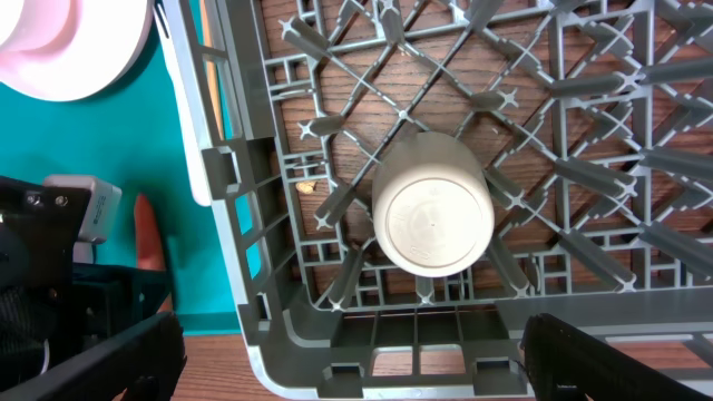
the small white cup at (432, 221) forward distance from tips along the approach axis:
8 cm
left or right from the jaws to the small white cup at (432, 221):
right
